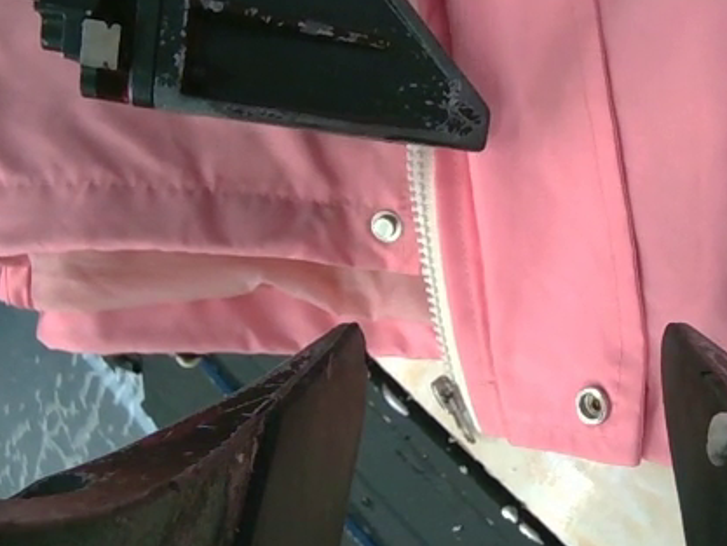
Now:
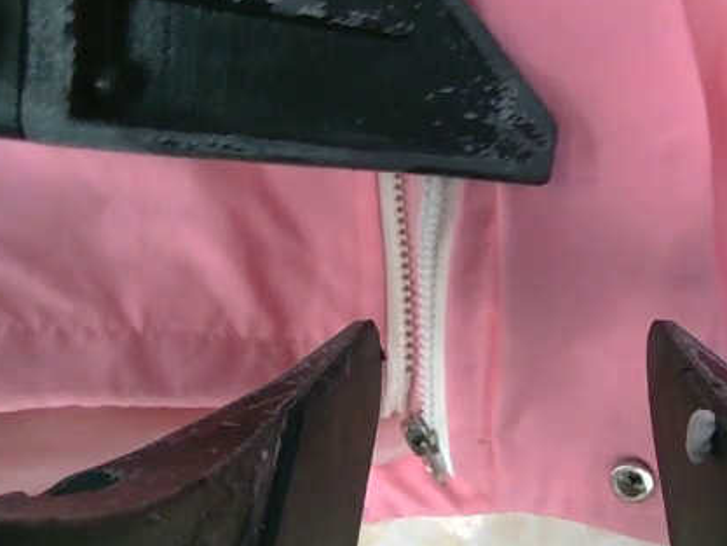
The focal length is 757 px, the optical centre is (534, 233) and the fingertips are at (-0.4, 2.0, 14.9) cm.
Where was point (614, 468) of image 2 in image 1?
[579, 392]
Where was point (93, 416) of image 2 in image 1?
[174, 256]
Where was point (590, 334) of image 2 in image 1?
[550, 263]
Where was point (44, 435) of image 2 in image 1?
[148, 265]
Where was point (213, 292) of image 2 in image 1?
[276, 158]
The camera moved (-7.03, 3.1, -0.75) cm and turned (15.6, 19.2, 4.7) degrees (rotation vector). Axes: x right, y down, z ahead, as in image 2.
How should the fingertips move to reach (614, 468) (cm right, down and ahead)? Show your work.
In image 1: (579, 392)
Lens distortion: small
With the camera's turn undone = (579, 392) rotated by (-15.6, -19.2, -4.7) degrees = (334, 645)
Parallax in x = 334 - 614 = -280 px
Pixels from centre = 334 - 534 = -200 px
Depth = (focal length · move right - pixels from centre · move ahead) / parallax = (757 · (-7.03) - (-200) · (-0.75)) / (-280) = (-5321.71 - 150) / (-280) = -5471.71 / (-280) = 19.5 cm
Right of the camera = (x - centre x) · depth / focal length = (614 - 534) · 19.5 / 757 = 2.1 cm
Down from the camera = (y - centre y) · depth / focal length = (468 - 233) · 19.5 / 757 = 6.1 cm
From the fingertips = (right, down, depth) - fingertips = (2.1, 6.1, 19.5) - (-0.4, 2.0, 14.9) = (2.5, 4.1, 4.6) cm
Between the fingers? no
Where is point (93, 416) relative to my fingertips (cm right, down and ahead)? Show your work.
In image 1: (174, 256)
Lens distortion: small
With the camera's turn undone = (174, 256) rotated by (-15.6, -19.2, -4.7) degrees = (-240, 563)
Parallax in x = -240 - 93 = -333 px
Pixels from centre = -240 - 534 = -774 px
Depth = (focal length · move right - pixels from centre · move ahead) / parallax = (757 · (-7.03) - (-774) · (-0.75)) / (-333) = (-5321.71 - 580.5) / (-333) = -5902.21 / (-333) = 17.7 cm
Right of the camera = (x - centre x) · depth / focal length = (93 - 534) · 17.7 / 757 = -10.3 cm
Down from the camera = (y - centre y) · depth / focal length = (416 - 233) · 17.7 / 757 = 4.3 cm
From the fingertips = (right, down, depth) - fingertips = (-10.3, 4.3, 17.7) - (-0.4, 2.0, 14.9) = (-9.9, 2.3, 2.8) cm
Between the fingers? no
